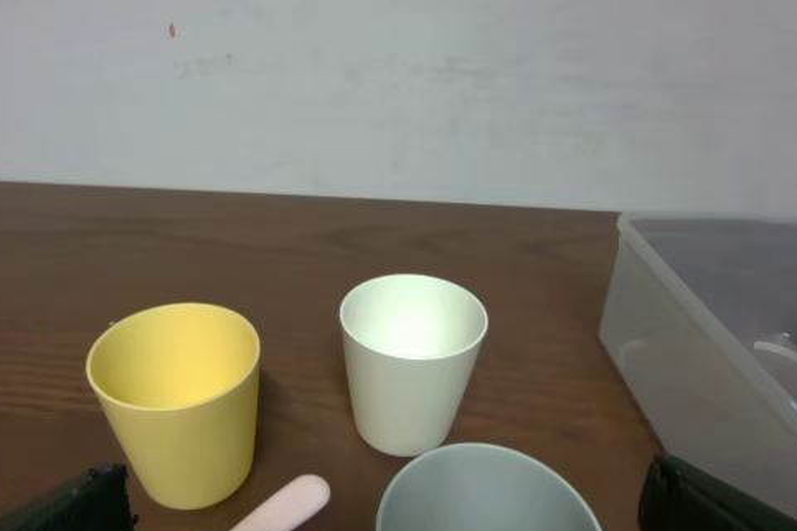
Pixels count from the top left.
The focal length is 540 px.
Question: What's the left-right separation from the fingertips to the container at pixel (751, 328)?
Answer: 292 millimeters to the right

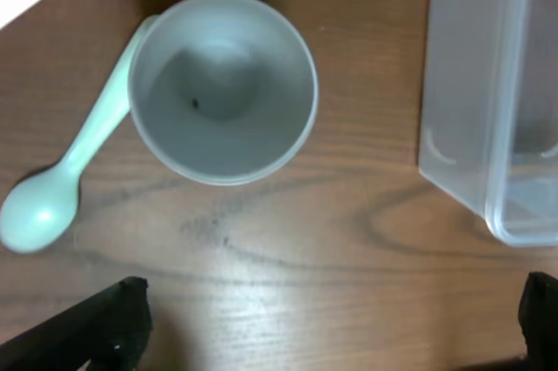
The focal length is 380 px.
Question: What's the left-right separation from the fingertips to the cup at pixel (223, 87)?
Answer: 62 millimeters to the left

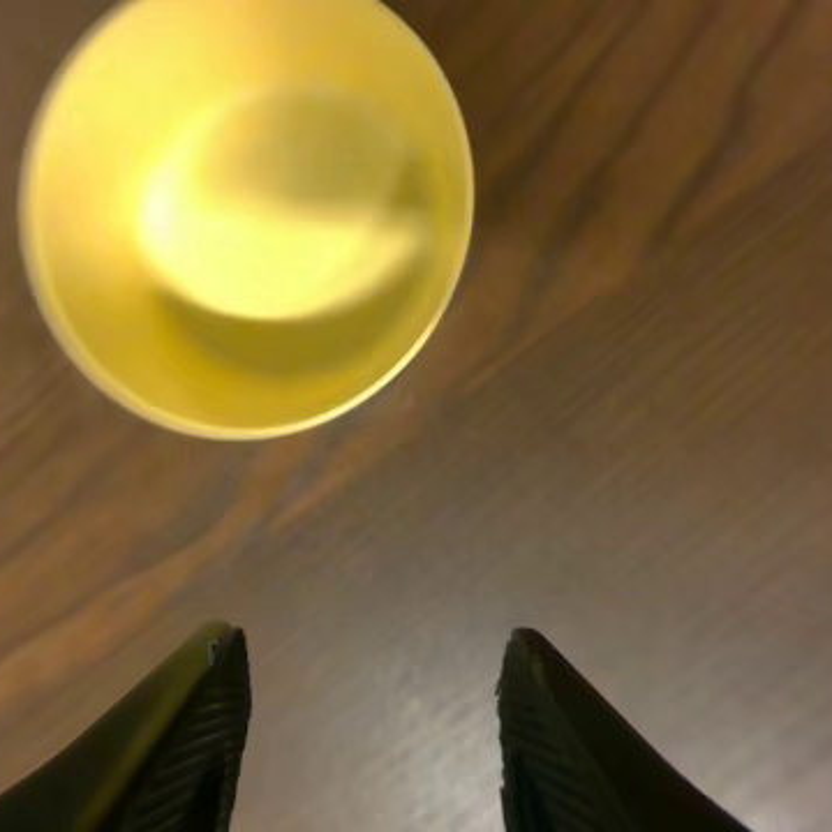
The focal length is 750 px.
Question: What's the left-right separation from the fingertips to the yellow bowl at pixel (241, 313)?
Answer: 40 millimeters to the left

